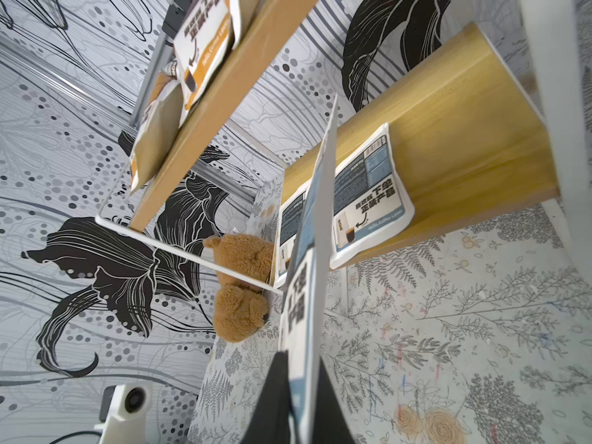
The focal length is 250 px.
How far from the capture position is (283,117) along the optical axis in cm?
64.7

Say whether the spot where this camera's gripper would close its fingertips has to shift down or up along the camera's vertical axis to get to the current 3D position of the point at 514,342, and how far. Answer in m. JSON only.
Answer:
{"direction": "down", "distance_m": 0.064}

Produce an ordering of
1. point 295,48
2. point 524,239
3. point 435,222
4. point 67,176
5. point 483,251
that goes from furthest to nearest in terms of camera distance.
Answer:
point 67,176
point 295,48
point 483,251
point 524,239
point 435,222

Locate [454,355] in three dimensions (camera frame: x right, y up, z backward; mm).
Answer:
(183, -143, -285)

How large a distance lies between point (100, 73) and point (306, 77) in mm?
527

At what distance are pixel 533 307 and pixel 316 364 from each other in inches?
12.11

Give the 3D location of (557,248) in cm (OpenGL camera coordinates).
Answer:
(27.3, -2.5, -25.8)

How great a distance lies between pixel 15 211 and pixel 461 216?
2.762ft

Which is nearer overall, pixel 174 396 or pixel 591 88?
pixel 591 88

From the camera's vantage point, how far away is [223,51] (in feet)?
0.440

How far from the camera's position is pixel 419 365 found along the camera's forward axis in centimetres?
30.7

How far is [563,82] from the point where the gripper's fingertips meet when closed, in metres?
0.144

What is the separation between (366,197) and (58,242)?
73.4 centimetres

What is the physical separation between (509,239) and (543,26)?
0.279 metres

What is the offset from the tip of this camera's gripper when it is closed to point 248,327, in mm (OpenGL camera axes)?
(-106, -166, -452)

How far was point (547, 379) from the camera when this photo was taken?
22.8 cm

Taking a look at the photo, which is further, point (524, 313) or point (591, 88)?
point (591, 88)

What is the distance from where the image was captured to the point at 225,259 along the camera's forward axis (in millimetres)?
584

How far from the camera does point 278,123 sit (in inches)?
26.24

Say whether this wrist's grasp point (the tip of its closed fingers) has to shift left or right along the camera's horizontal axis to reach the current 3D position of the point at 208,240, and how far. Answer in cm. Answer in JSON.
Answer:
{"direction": "left", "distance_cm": 20.7}

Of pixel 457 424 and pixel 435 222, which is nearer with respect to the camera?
pixel 435 222

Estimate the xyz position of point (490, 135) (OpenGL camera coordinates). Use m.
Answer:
(0.149, 0.061, -0.190)

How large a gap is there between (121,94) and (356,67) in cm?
61.9

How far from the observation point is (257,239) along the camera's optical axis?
2.020ft

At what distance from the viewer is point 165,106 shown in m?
0.188

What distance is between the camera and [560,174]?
0.133 metres

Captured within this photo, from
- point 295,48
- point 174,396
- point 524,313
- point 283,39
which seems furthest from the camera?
point 174,396
